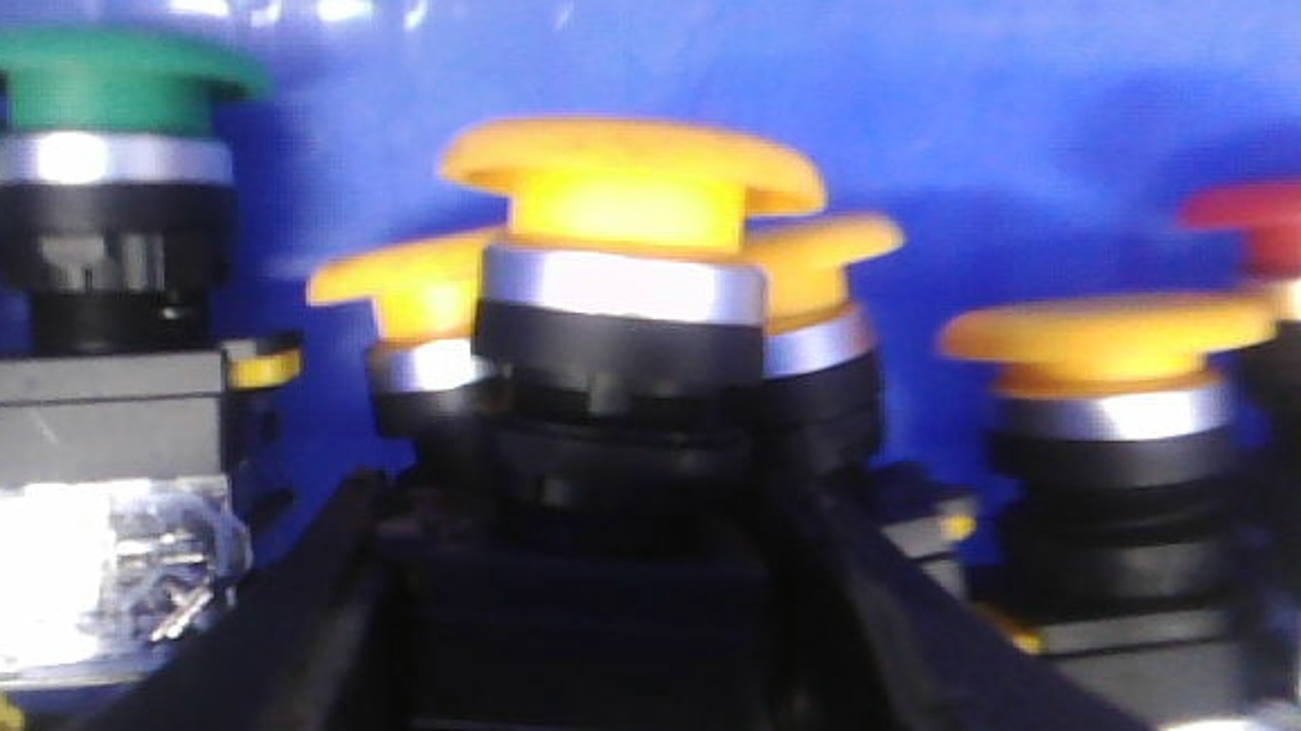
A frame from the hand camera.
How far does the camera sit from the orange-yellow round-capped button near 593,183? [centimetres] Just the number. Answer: 10.7
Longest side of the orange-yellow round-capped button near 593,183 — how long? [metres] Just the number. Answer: 0.040
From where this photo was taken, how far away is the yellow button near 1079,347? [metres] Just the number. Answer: 0.134
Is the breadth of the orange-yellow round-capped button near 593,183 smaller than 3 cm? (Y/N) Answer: Y
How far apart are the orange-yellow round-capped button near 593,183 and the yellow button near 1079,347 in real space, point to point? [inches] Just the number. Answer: 2.6
